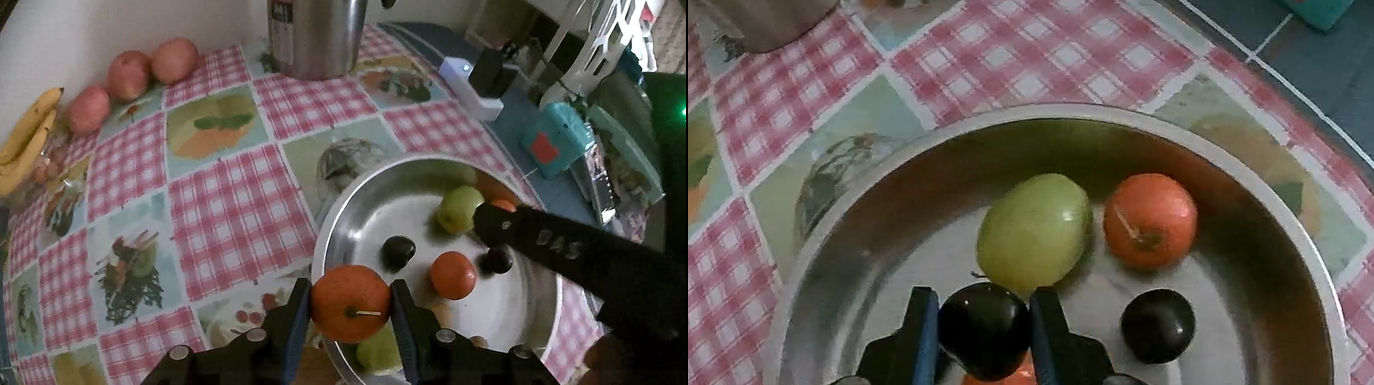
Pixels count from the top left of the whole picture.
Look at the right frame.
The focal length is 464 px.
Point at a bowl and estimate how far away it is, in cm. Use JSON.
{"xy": [1314, 260], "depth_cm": 13.1}
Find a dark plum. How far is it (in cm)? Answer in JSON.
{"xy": [985, 329], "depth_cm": 10.9}
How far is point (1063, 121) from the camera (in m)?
0.187
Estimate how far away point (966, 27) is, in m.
0.264
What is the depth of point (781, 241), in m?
0.250
